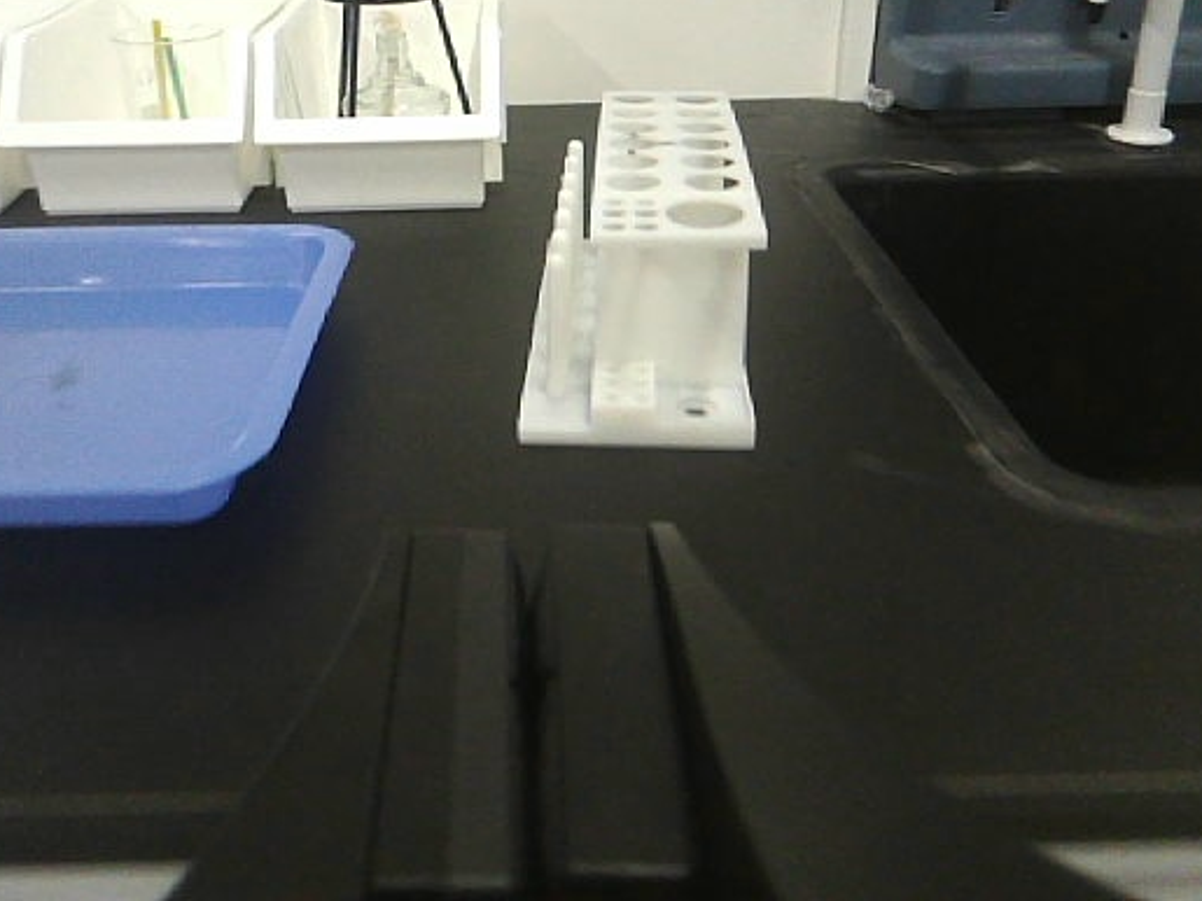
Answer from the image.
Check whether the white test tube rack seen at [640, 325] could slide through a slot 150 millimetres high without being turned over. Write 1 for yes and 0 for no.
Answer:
1
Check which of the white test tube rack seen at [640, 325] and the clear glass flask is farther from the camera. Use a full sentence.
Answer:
Of the two, the white test tube rack seen at [640, 325] and the clear glass flask, the farther is the clear glass flask.
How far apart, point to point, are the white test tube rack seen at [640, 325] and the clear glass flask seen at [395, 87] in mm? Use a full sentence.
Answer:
The straight-line distance between the white test tube rack seen at [640, 325] and the clear glass flask seen at [395, 87] is 392 millimetres.
